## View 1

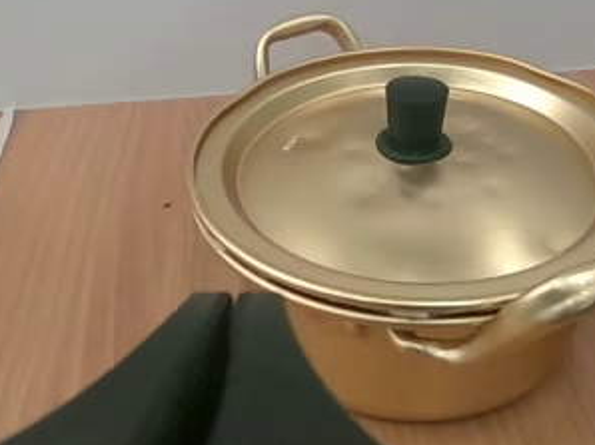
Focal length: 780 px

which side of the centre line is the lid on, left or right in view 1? right
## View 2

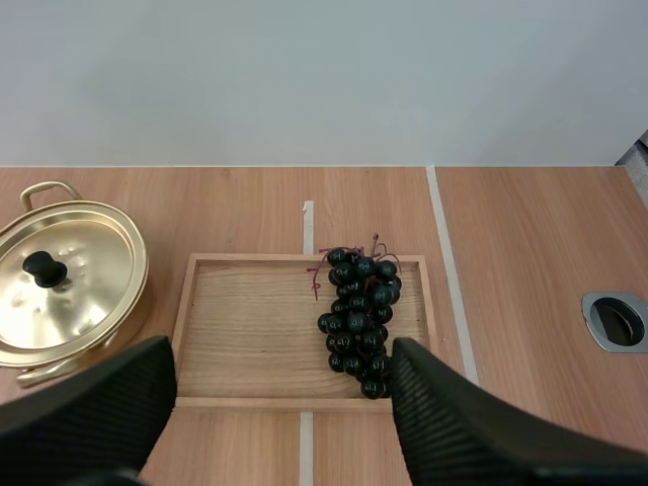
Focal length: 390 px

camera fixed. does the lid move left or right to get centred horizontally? right
